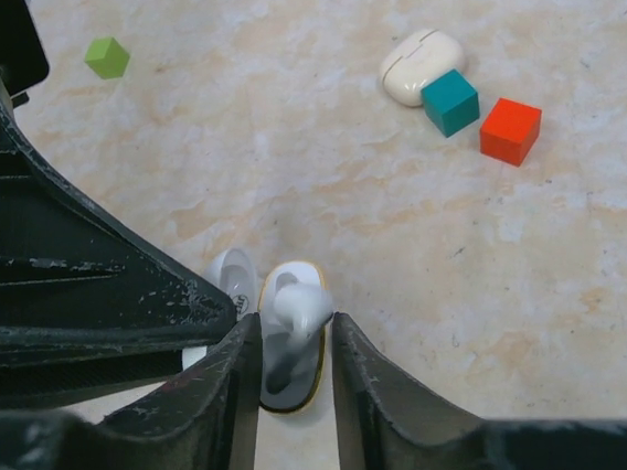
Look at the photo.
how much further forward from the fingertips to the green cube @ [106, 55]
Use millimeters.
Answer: 338 millimeters
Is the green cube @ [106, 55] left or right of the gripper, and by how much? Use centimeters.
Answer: Left: 18.0 centimeters
